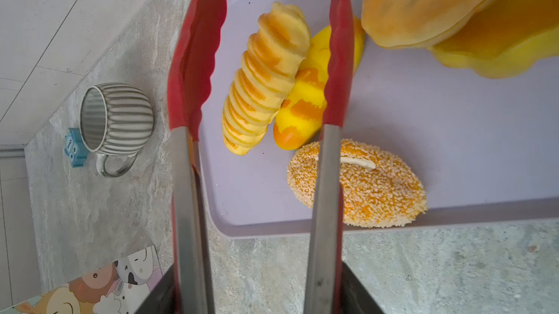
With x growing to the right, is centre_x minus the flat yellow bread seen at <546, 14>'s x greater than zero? no
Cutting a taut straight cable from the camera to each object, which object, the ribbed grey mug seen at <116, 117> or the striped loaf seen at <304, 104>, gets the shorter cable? the striped loaf
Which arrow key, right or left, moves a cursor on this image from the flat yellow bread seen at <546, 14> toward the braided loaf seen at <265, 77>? left
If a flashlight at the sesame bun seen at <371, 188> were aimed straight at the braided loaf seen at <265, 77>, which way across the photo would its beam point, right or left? left
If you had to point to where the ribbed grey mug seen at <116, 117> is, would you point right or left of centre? left
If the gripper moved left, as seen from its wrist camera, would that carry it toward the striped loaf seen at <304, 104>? no
